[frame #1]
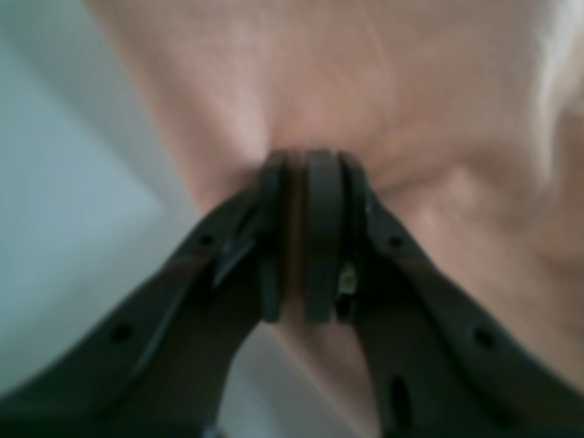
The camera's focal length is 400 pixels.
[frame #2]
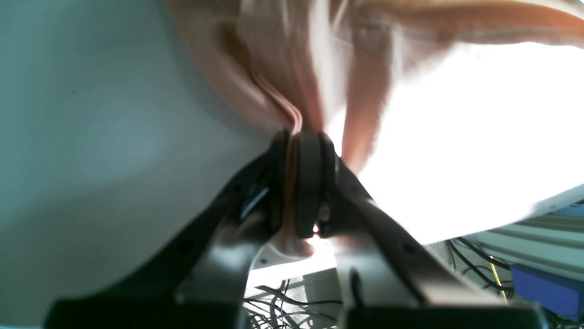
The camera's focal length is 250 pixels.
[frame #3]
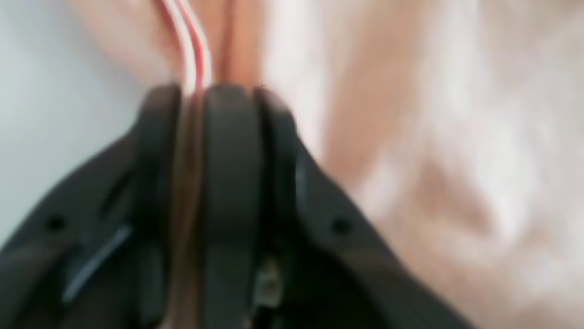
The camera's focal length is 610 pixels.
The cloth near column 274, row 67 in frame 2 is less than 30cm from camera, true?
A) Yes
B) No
A) Yes
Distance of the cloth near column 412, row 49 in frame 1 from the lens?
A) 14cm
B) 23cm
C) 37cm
A) 14cm
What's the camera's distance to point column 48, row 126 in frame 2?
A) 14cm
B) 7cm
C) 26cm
A) 14cm
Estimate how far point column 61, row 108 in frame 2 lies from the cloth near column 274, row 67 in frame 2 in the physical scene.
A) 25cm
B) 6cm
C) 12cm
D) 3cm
C) 12cm
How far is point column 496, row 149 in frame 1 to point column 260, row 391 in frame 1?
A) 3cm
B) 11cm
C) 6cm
B) 11cm
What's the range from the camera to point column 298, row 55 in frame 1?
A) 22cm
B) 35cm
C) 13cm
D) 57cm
C) 13cm
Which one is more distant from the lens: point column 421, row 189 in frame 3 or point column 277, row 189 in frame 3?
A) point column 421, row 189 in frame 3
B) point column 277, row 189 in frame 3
A) point column 421, row 189 in frame 3
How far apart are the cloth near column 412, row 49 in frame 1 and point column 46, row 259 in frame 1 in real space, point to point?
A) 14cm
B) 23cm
A) 14cm
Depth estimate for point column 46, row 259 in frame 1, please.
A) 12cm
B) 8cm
A) 12cm
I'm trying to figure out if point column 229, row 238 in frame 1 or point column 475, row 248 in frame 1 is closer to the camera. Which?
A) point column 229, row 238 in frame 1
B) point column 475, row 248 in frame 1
A) point column 229, row 238 in frame 1
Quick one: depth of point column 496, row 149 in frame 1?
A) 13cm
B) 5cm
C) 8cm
A) 13cm
